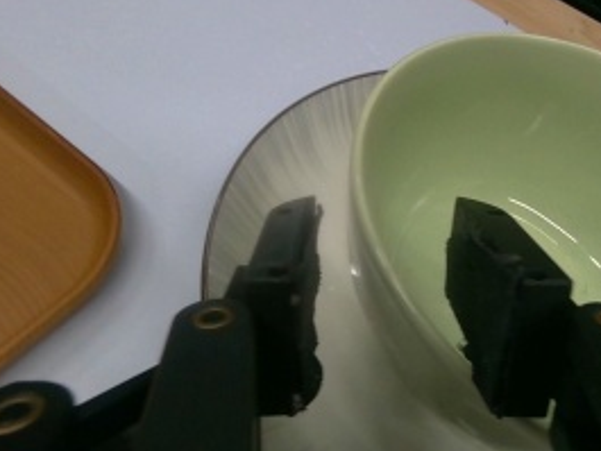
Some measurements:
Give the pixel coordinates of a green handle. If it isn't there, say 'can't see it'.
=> can't see it
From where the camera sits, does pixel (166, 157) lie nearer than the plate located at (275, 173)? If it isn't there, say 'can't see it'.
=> No
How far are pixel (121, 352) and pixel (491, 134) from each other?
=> 14.1 cm
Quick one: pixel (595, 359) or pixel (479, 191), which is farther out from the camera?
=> Pixel (479, 191)
